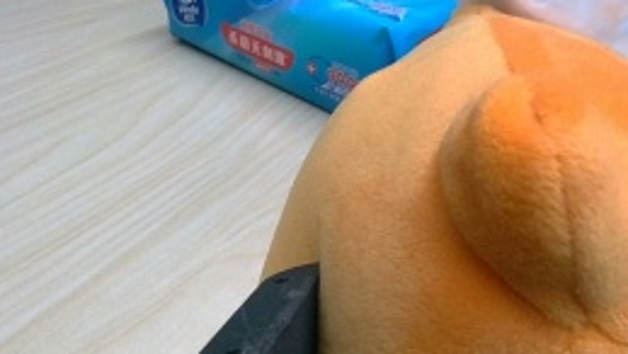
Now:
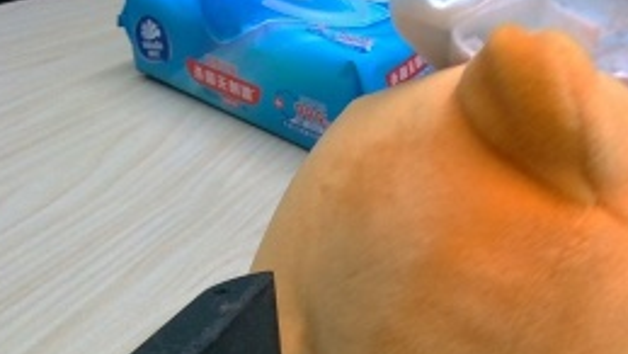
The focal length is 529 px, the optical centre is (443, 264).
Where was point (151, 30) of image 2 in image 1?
out of view
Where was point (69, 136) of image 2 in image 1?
[108, 94]
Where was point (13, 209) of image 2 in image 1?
[60, 159]
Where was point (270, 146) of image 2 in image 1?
[301, 111]
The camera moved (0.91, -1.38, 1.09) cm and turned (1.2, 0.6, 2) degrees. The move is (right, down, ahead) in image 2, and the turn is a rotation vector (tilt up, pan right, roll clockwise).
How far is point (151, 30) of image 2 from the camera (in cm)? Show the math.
Same point in image 1: out of view, so can't triangulate
Estimated depth ≈ 32.6 cm
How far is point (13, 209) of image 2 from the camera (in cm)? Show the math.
Same point in image 1: (60, 159)
Lens distortion: small
With the camera's turn undone = (60, 159) rotated by (-1.2, -0.6, -2) degrees = (50, 183)
Parallax in x = 50 − 13 = 37 px
Pixels from centre = 50 − 443 = -393 px
Depth = (focal length × move right − pixels from centre × move ahead) ÷ parallax = (529 × 0.91 − (-393) × 1.09) ÷ 37 = (481.39 − (-428.37)) ÷ 37 = 909.76 ÷ 37 = 24.6 cm
